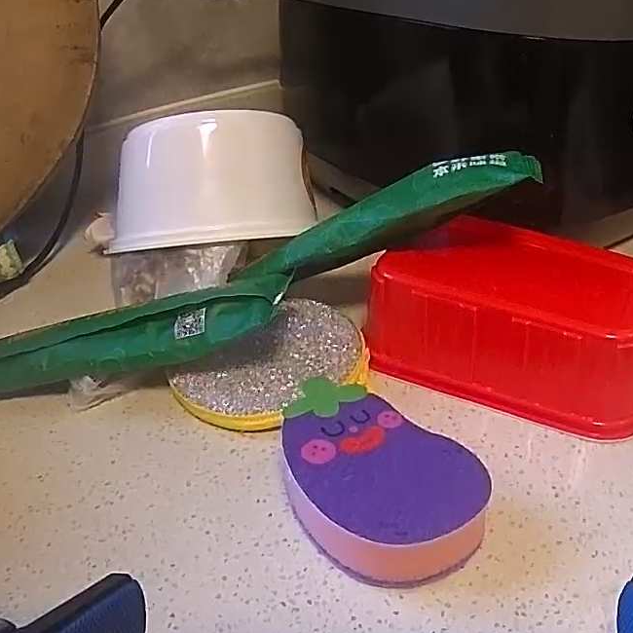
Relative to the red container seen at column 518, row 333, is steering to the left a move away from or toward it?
away from

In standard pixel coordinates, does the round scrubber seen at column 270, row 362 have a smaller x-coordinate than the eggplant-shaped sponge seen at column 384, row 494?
yes

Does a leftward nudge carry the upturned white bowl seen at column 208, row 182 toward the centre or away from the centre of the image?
away from the centre

